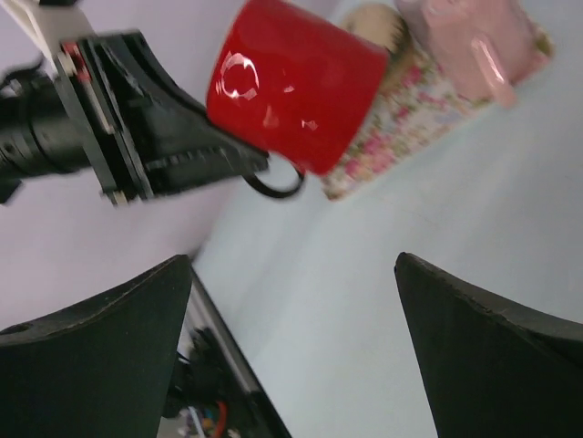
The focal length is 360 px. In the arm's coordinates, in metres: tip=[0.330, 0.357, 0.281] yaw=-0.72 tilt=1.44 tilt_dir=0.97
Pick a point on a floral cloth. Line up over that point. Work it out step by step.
Floral cloth: pixel (405, 119)
Spot straight below the gripper: (499, 341)
Error right in the picture: about -0.034 m
Error up in the picture: about 0.276 m
Picture right, in the arm's axes = (cos(yaw), sin(yaw)) = (cos(-0.72), sin(-0.72)) = (0.752, -0.659)
Picture up, in the arm's axes = (-sin(yaw), cos(yaw)) = (0.659, 0.752)
Move = error right * picture right + error up * picture up = -0.034 * (0.752, -0.659) + 0.276 * (0.659, 0.752) = (0.156, 0.230) m
Target = tip + move = (0.330, 0.357) + (0.156, 0.230) = (0.486, 0.587) m
Length of the move = sqrt(0.156^2 + 0.230^2) = 0.278 m
Already lined up (within 0.02 m)? 0.278 >= 0.02, so no
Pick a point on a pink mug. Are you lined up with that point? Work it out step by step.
Pink mug: pixel (483, 46)
Spot straight below the gripper: (499, 341)
Error right in the picture: about 0.078 m (measured parallel to the ground, though from here the point appears left of the landing spot)
Error up in the picture: about 0.232 m
Picture right, in the arm's axes = (cos(yaw), sin(yaw)) = (cos(-0.72), sin(-0.72)) = (0.752, -0.659)
Picture up, in the arm's axes = (-sin(yaw), cos(yaw)) = (0.659, 0.752)
Move = error right * picture right + error up * picture up = 0.078 * (0.752, -0.659) + 0.232 * (0.659, 0.752) = (0.212, 0.123) m
Target = tip + move = (0.330, 0.357) + (0.212, 0.123) = (0.542, 0.480) m
Length of the move = sqrt(0.212^2 + 0.123^2) = 0.245 m
Lined up (within 0.02 m)? 0.245 >= 0.02, so no
